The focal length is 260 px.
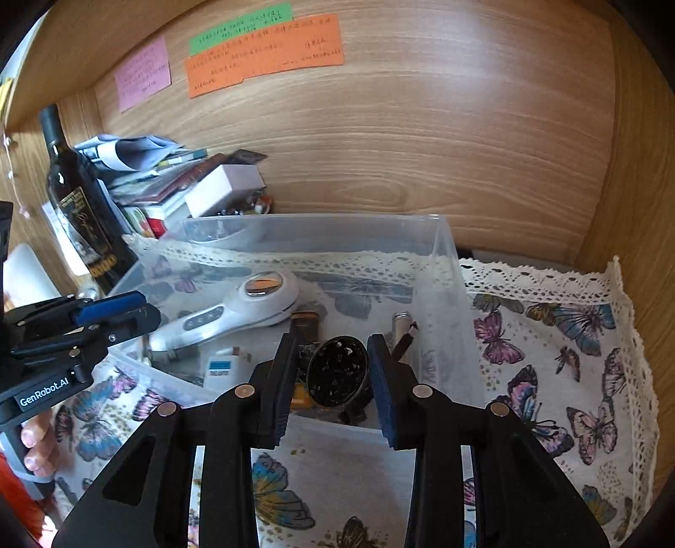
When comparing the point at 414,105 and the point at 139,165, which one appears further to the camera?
the point at 139,165

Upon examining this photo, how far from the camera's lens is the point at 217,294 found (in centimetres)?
25.1

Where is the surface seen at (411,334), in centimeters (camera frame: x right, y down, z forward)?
(5.7, 3.9, 17.6)

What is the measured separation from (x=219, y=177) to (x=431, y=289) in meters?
0.24

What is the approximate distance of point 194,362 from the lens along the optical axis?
0.621ft

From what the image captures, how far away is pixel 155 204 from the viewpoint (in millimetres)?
243

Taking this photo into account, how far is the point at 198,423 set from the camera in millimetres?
65

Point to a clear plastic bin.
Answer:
(446, 269)

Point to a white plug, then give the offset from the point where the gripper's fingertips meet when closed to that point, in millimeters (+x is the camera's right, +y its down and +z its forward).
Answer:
(222, 366), offset (-68, 17, 14)

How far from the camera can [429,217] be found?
183 millimetres

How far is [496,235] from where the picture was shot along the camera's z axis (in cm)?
26.5

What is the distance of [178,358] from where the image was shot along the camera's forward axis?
19.2 cm

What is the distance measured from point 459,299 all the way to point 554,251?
0.839ft

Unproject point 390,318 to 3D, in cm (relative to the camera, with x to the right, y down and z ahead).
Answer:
(4.9, 3.2, 20.9)

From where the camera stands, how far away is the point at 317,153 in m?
0.27

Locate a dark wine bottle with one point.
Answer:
[80, 210]

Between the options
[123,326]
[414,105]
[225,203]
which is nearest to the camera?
[123,326]

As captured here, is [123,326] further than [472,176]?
No

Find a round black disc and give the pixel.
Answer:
[337, 371]

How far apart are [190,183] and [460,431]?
0.32 metres

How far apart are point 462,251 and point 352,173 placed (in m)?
0.15
